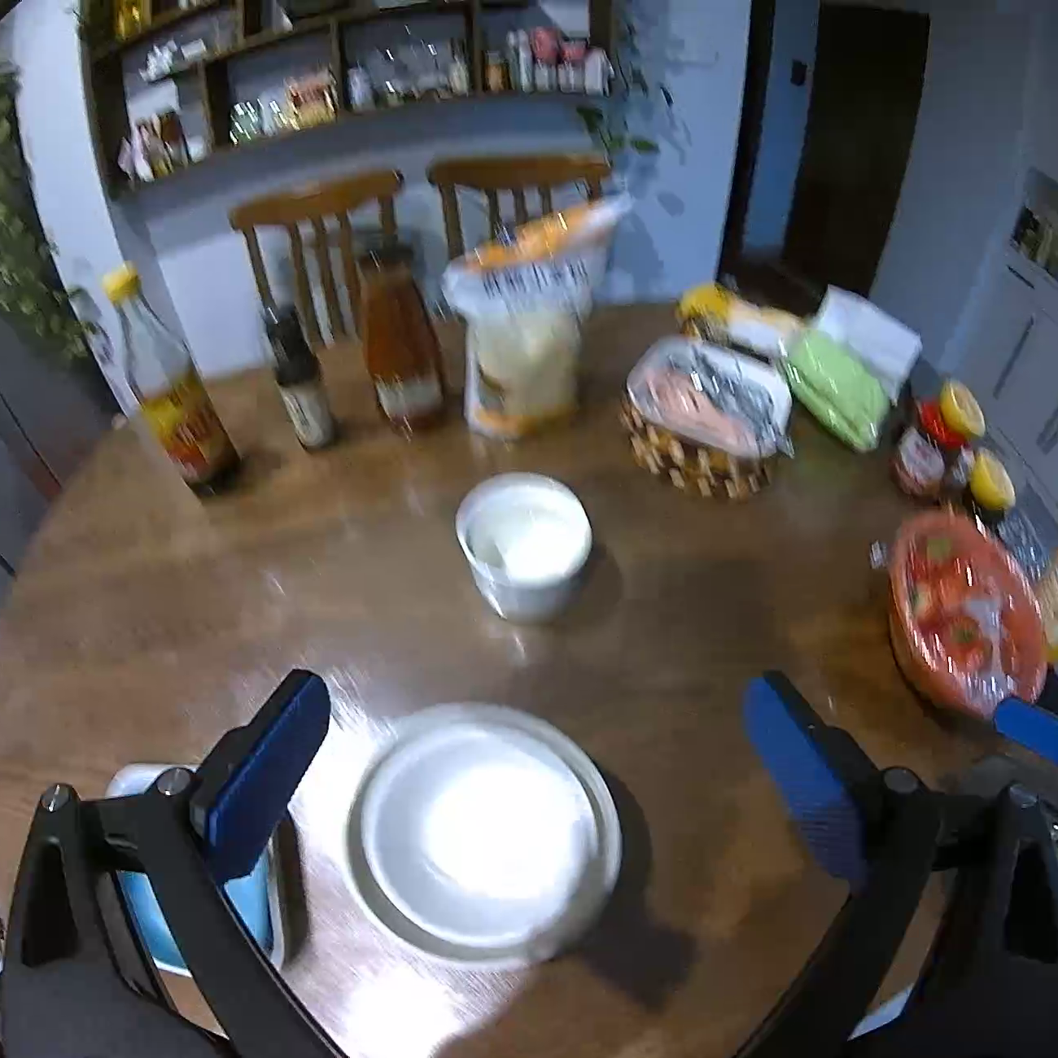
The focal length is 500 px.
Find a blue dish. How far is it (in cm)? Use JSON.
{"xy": [248, 903], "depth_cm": 19.9}
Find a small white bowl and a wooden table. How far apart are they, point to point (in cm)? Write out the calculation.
Small white bowl: at (525, 554), depth ≈ 36.2 cm
Wooden table: at (706, 634), depth ≈ 34.3 cm
Offset across the image ≈ 14.3 cm
Depth offset = 36.2 − 34.3 = 1.9 cm
Straight-line distance = √(offset across the image² + depth offset²) = √(14.3² + 1.9²) = 14.4 cm
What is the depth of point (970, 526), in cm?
31.1
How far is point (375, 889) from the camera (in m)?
0.190
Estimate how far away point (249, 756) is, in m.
0.072
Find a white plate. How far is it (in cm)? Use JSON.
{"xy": [483, 831], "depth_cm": 25.8}
